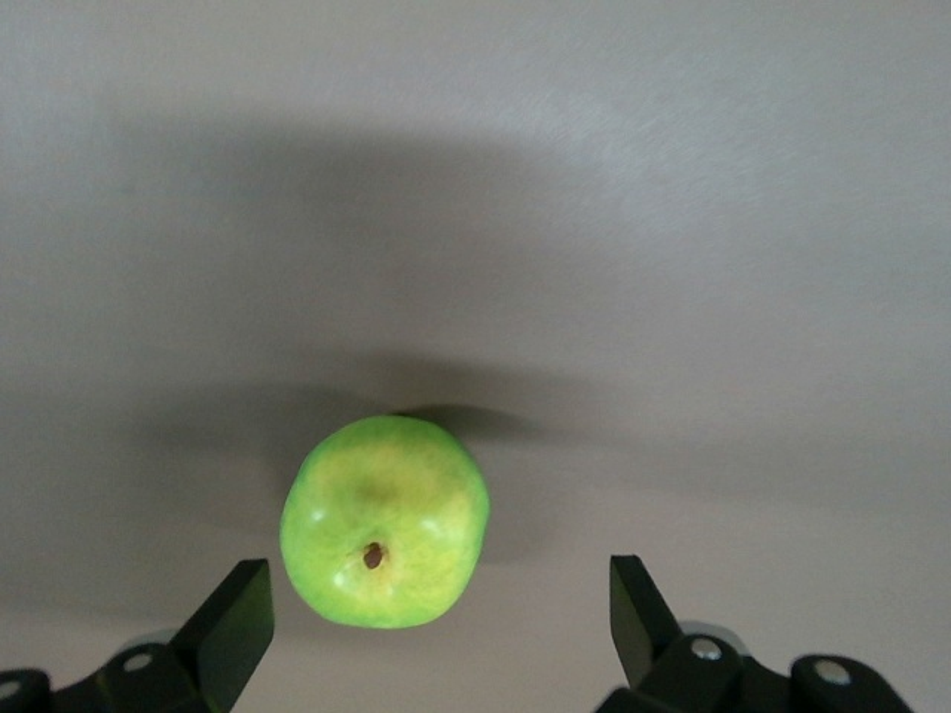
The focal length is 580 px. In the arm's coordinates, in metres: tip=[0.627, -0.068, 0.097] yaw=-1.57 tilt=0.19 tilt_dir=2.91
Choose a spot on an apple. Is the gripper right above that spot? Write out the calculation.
Apple: at (384, 519)
Spot straight below the gripper: (454, 475)
Error right in the picture ≈ -0.024 m
Error up in the picture ≈ -0.008 m
Picture right, in the arm's axes = (cos(yaw), sin(yaw)) = (cos(-1.57), sin(-1.57)) = (0.001, -1.000)
Picture up, in the arm's axes = (-sin(yaw), cos(yaw)) = (1.000, 0.001)
Move = error right * picture right + error up * picture up = -0.024 * (0.001, -1.000) + (-0.008) * (1.000, 0.001) = (-0.008, 0.024) m
Target = tip + move = (0.627, -0.068) + (-0.008, 0.024) = (0.619, -0.044) m
Length of the move = sqrt((-0.008)^2 + 0.024^2) = 0.025 m
Lined up (within 0.02 m)? 0.025 >= 0.02, so no
